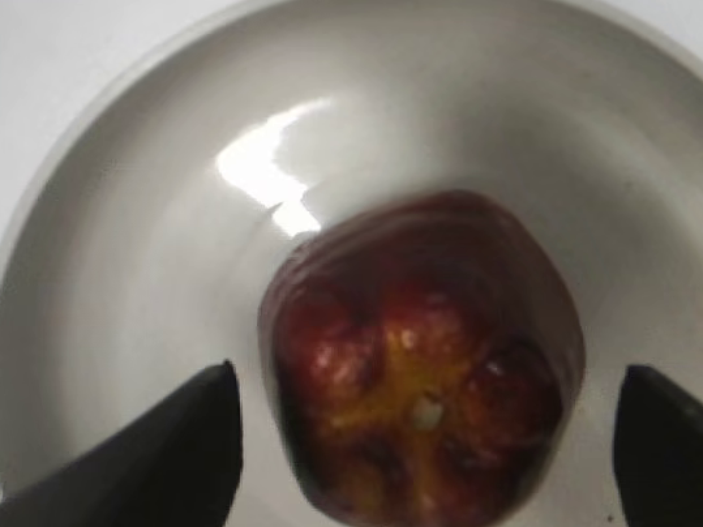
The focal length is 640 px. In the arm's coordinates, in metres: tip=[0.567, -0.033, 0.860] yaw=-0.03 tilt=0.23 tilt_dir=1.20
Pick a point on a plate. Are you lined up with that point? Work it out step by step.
Plate: at (674, 172)
Spot straight below the gripper: (407, 330)
Offset right in the image ≈ 0.070 m
Offset up in the image ≈ 0.042 m
Image right, in the arm's axes = (cos(yaw), sin(yaw)) = (cos(-0.03), sin(-0.03)) = (1.000, -0.030)
Image up, in the arm's axes = (-sin(yaw), cos(yaw)) = (0.030, 1.000)
Move = offset right × image right + offset up × image up = 0.070 × (1.000, -0.030) + 0.042 × (0.030, 1.000) = (0.071, 0.040) m
Target = tip + move = (0.567, -0.033) + (0.071, 0.040) = (0.638, 0.007) m
Distance to move = √(0.071² + 0.040²) = 0.081 m
Lined up (within 0.02 m)? 0.081 ≥ 0.02, so no
